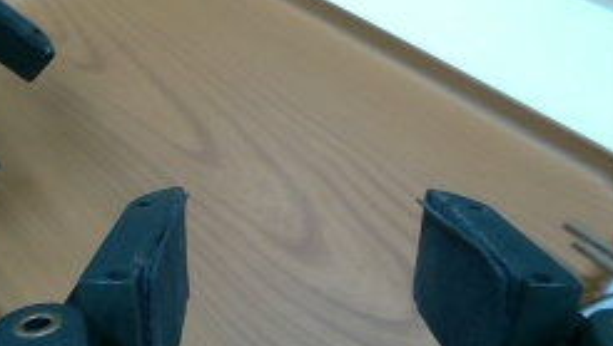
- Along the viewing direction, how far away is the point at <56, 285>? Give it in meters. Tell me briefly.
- Roughly 0.208 m from the viewpoint.
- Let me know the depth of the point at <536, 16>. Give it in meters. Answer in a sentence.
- The point at <536, 16> sits about 0.390 m away.
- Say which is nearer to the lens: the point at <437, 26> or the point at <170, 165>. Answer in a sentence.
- The closer one is the point at <170, 165>.
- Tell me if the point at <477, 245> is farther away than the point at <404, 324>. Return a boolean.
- false
